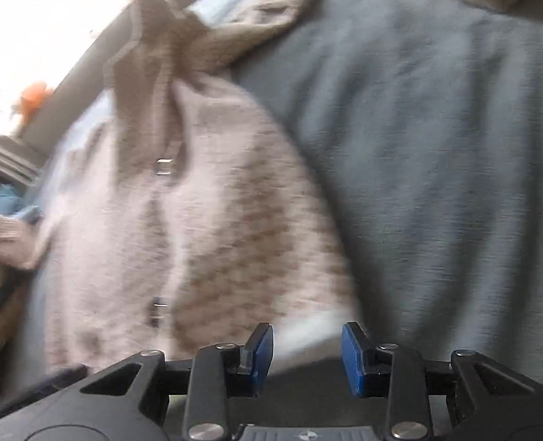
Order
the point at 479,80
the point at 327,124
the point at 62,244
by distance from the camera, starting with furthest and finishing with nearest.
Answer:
the point at 62,244 → the point at 327,124 → the point at 479,80

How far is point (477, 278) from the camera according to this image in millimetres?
165

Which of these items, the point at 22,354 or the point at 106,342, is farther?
the point at 22,354

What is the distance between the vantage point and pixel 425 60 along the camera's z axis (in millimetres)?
260

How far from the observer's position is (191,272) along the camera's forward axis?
0.825ft

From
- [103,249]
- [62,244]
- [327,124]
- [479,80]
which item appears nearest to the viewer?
[479,80]

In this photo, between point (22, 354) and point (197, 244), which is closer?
point (197, 244)

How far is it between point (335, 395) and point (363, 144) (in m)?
0.18

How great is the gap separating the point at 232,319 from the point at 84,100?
1.80 metres

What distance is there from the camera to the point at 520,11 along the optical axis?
0.722ft

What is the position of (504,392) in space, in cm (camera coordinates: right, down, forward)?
(5.8, 4.3, 6.5)

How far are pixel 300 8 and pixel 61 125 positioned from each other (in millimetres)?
1695

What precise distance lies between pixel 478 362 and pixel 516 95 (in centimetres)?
21.1

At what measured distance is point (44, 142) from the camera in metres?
1.62

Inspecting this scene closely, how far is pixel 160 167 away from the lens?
39.5 centimetres

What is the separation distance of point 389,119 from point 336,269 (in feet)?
0.42

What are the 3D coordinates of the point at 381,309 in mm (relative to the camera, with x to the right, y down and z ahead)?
(64, 52, 190)

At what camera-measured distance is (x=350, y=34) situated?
0.34 meters

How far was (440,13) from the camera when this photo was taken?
0.931 ft

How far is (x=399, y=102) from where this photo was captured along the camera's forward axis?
0.831ft

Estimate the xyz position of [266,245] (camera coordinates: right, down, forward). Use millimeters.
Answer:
(-4, 17, 241)

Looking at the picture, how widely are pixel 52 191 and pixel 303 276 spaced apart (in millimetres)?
871

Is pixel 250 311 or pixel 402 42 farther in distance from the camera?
pixel 402 42
